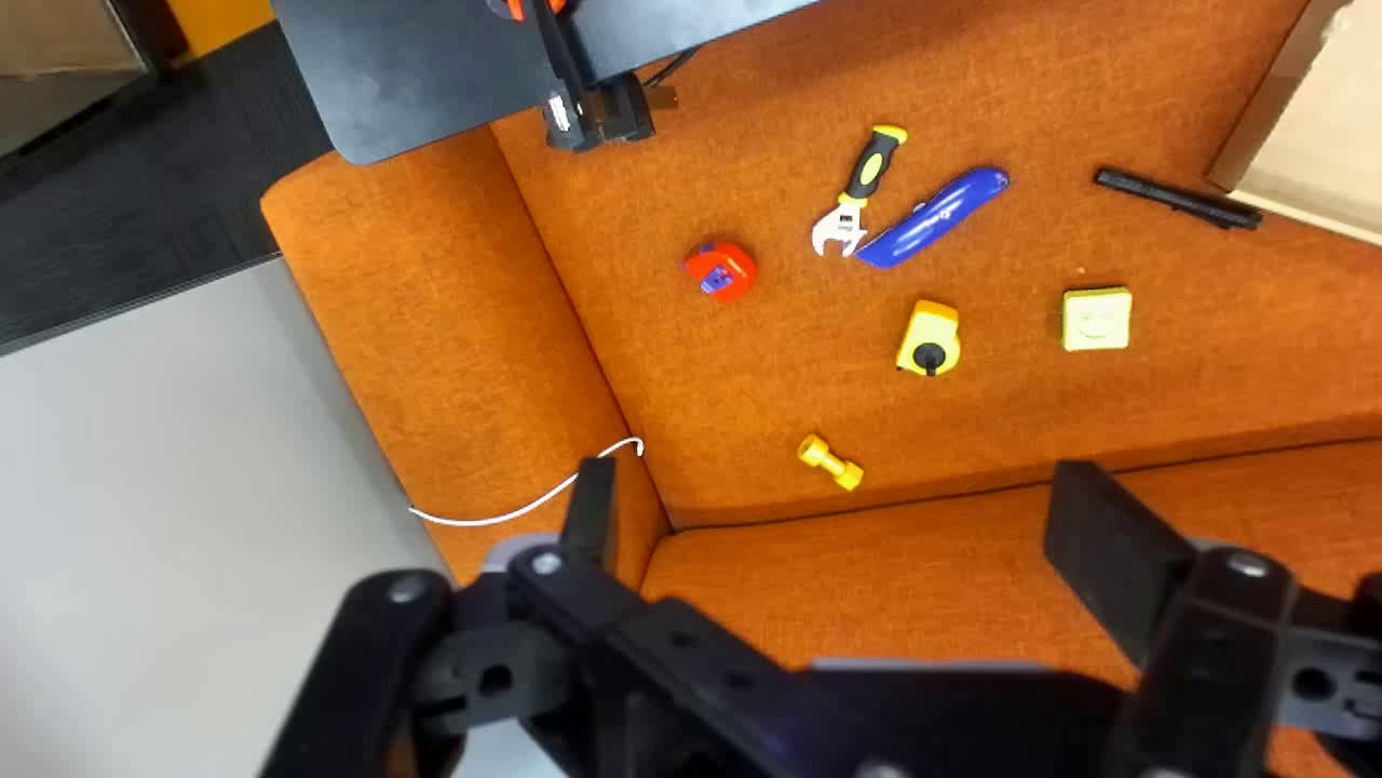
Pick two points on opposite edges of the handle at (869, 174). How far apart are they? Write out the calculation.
Physical size ≈ 6.7 cm
Edges: (856, 204), (893, 126)
Size in the image = √((893 − 856)² + (204 − 126)²) = 86 px
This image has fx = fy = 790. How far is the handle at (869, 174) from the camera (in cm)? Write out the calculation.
Depth = focal length × physical size / size in the image = 790 × 6.7 / 86 = 61.5 cm
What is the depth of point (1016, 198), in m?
0.646
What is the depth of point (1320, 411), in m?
0.654
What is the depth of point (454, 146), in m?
0.742
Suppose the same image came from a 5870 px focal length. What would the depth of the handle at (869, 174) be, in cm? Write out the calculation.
Depth = focal length × physical size / size in the image = 5870 × 6.7 / 86 = 457.3 cm
